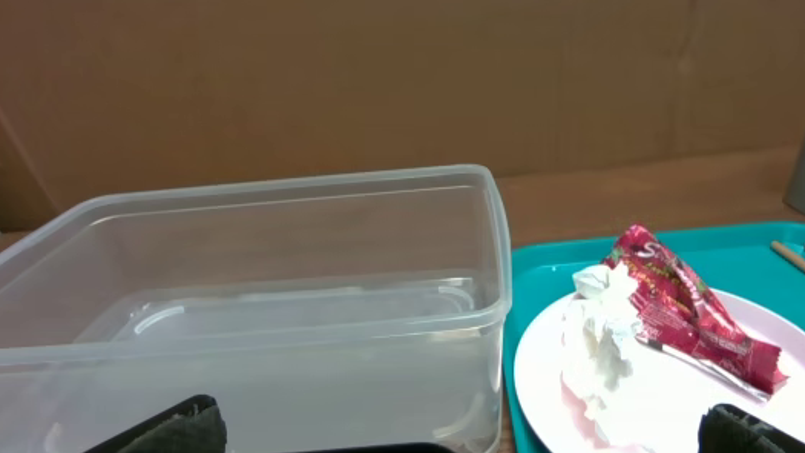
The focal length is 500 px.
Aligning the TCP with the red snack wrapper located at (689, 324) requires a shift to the right.
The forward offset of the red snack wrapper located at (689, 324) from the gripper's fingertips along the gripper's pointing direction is 0.197 m.
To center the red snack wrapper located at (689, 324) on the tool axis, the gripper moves 0.146 m to the right and 0.114 m down.
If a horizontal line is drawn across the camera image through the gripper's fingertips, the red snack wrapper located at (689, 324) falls above it.
